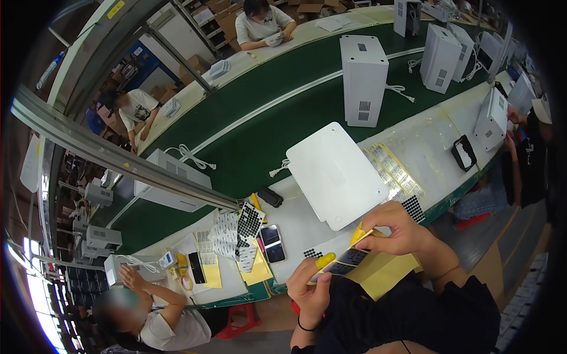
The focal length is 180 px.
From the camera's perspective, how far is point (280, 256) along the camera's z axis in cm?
65.7

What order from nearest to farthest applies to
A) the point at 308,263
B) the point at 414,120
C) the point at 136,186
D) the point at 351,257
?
the point at 351,257 < the point at 308,263 < the point at 136,186 < the point at 414,120

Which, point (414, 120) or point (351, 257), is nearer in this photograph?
point (351, 257)

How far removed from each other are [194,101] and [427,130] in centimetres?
148.1

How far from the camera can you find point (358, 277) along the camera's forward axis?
0.960 ft

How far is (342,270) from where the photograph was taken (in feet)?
0.73

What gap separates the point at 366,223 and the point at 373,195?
140 mm

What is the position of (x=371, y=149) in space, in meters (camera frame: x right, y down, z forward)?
(0.366, -0.135, 0.666)

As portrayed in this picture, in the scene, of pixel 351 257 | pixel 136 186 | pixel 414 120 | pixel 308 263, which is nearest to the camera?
pixel 351 257

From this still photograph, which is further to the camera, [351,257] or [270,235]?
[270,235]

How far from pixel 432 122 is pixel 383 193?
0.67m

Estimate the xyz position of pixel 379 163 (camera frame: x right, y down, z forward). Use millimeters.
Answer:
(387, -75, 641)

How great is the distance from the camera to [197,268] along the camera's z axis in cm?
73.5

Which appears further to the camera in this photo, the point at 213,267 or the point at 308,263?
the point at 213,267

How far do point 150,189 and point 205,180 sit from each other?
0.31 meters

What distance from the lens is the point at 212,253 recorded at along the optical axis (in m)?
0.74

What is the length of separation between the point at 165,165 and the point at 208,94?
0.77 metres

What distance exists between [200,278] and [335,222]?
737 millimetres

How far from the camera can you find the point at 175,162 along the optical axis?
0.66 m

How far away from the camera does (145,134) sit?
1264 mm

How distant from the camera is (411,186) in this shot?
0.58 metres

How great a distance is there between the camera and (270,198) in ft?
2.38

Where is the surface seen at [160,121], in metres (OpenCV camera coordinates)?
(-1.010, -0.516, 1.216)
